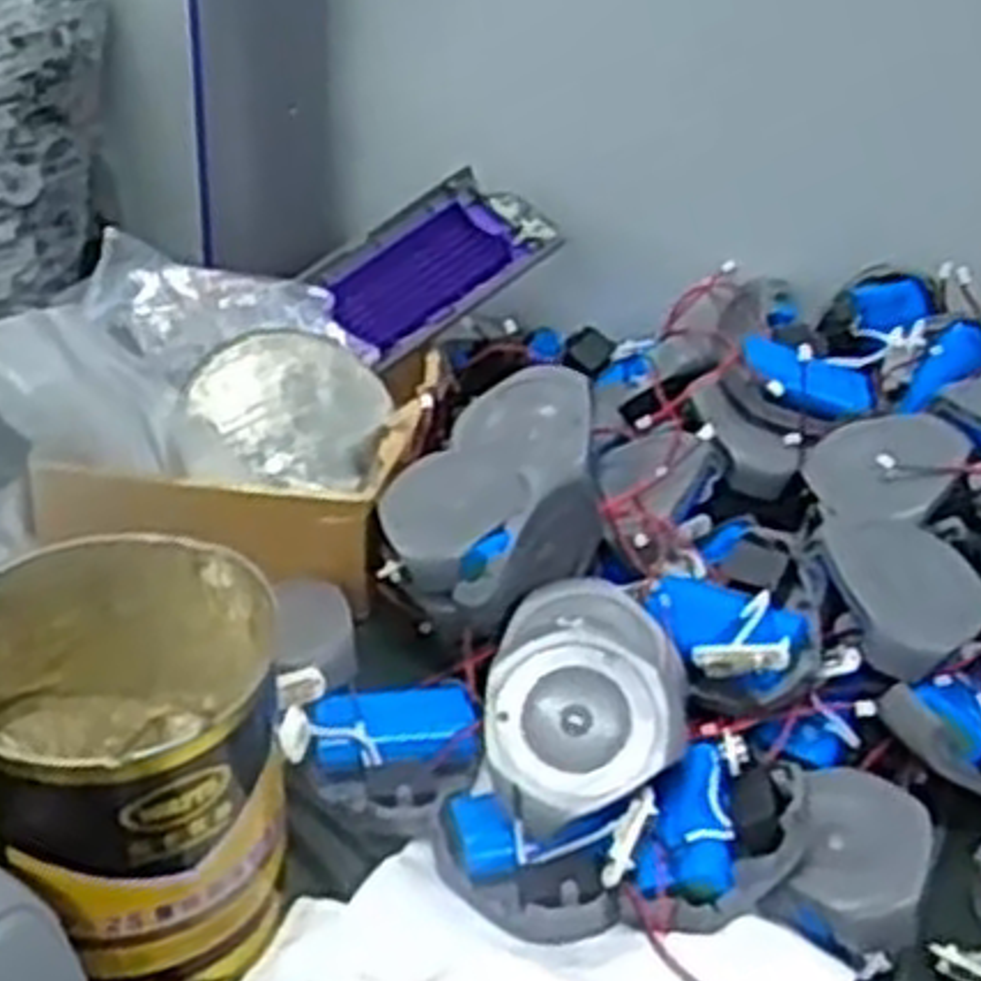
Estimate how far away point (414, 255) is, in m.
0.889
